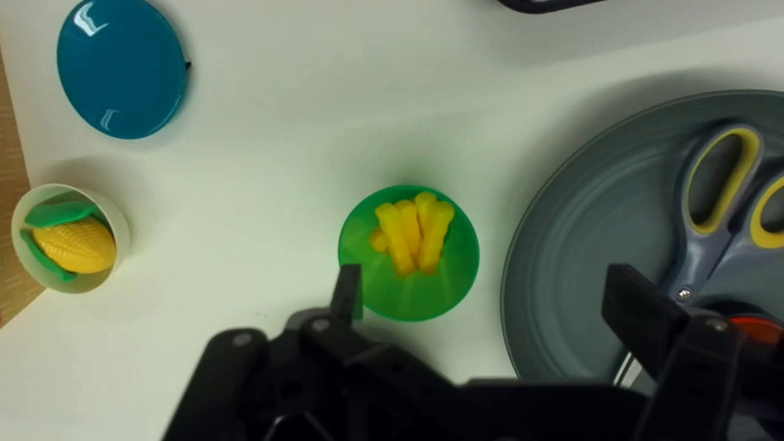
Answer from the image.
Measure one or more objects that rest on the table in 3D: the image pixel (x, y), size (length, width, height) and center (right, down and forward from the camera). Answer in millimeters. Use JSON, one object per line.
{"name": "white cup", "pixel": [52, 192], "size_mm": [75, 74, 41], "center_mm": [-225, 9, 333]}

